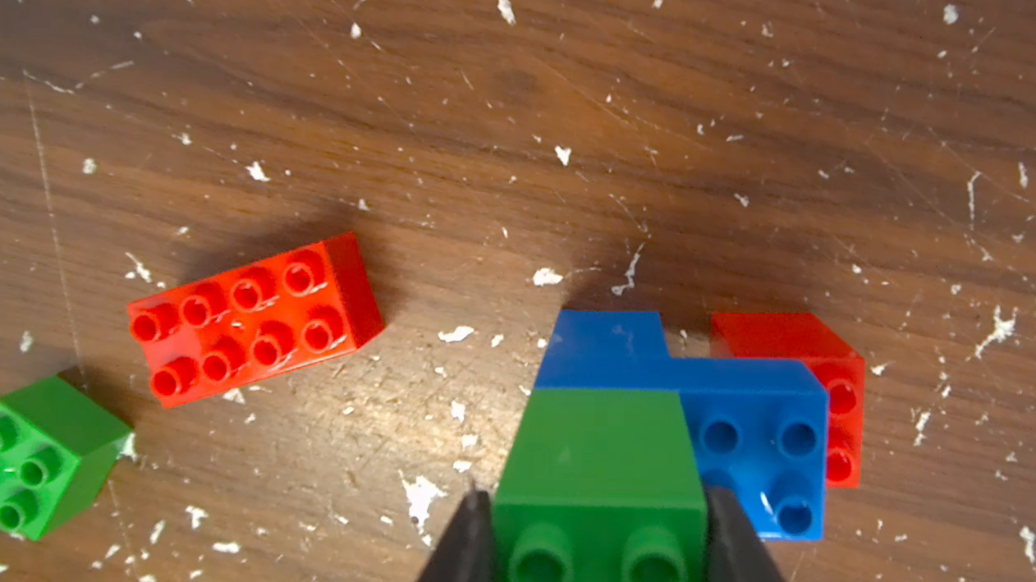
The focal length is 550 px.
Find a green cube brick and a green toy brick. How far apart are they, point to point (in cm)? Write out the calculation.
Green cube brick: at (601, 508), depth ≈ 7.6 cm
Green toy brick: at (43, 453), depth ≈ 16.7 cm
Gap in the image plane ≈ 16.9 cm
Depth gap = 16.7 − 7.6 = 9.1 cm
Distance = √(gap in the image plane² + depth gap²) = √(16.9² + 9.1²) = 19.2 cm
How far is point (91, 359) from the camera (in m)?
0.185
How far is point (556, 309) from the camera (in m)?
0.175
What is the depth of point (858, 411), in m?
0.134
